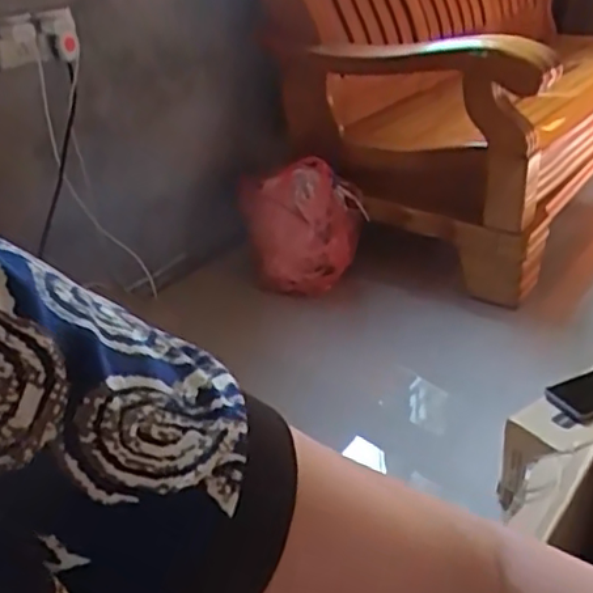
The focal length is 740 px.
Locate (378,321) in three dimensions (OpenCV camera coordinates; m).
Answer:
(0.201, 0.060, 1.799)

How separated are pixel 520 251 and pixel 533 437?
2.267 ft

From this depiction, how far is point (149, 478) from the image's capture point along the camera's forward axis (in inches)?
7.88

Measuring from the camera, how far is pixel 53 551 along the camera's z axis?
0.194 meters

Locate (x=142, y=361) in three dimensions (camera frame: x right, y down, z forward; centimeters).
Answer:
(-4.4, 1.9, 21.5)

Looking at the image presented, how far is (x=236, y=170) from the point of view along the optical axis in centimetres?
172.8

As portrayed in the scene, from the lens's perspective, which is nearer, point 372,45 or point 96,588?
point 96,588

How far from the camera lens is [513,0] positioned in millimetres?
2425

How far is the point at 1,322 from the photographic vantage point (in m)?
0.188

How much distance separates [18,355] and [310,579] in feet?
0.377

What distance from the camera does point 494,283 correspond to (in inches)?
66.33

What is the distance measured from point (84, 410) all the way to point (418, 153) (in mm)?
1649

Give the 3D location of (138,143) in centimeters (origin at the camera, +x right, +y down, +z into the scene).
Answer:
(-30.8, -29.8, 142.2)

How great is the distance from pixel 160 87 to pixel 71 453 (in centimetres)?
138.9

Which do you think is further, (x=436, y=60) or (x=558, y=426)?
(x=436, y=60)

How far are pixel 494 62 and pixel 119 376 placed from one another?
4.496 ft

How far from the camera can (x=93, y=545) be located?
197 mm

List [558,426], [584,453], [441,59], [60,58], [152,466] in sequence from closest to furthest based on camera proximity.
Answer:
[152,466] → [584,453] → [558,426] → [60,58] → [441,59]

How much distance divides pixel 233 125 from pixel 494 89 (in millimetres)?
586

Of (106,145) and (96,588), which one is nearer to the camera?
(96,588)

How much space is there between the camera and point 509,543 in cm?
27.7

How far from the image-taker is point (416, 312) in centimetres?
173.7

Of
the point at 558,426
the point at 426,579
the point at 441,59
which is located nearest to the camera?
the point at 426,579
